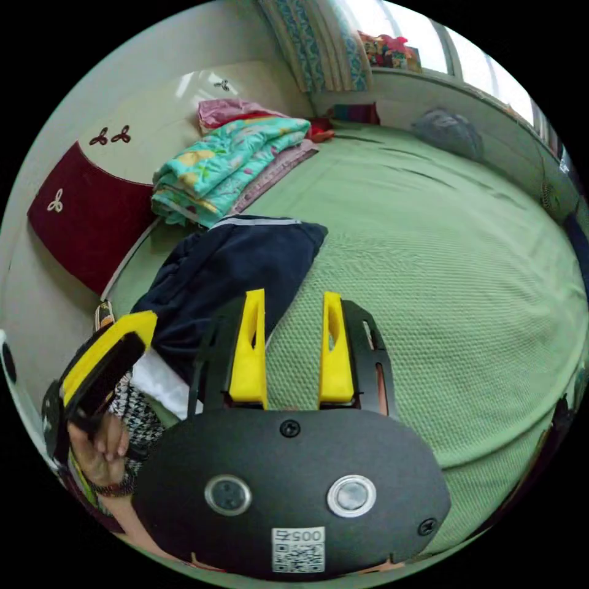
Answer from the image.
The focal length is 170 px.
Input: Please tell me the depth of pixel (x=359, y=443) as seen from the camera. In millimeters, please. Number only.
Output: 40
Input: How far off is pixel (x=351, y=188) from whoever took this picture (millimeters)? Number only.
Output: 367
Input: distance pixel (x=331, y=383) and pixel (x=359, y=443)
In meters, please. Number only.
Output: 0.027
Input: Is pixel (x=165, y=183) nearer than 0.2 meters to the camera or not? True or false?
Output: False.
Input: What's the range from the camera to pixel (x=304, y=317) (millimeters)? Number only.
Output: 234
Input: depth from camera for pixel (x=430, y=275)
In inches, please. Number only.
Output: 8.5
